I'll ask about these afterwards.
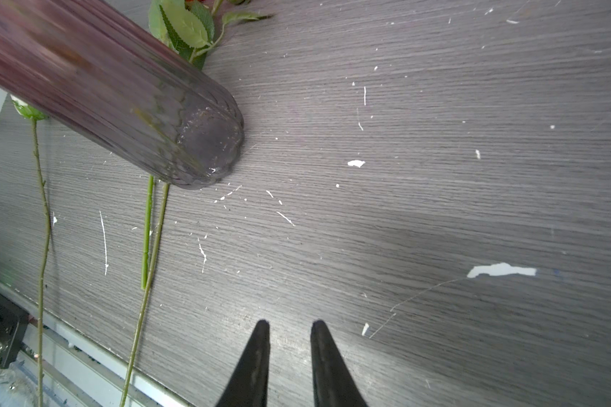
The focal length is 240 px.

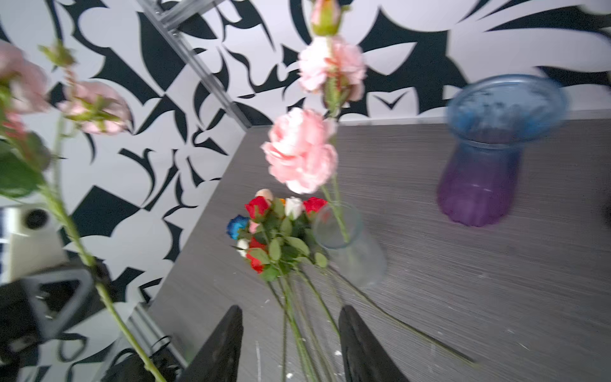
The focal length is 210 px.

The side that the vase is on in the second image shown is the right.
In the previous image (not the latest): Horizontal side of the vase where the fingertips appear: right
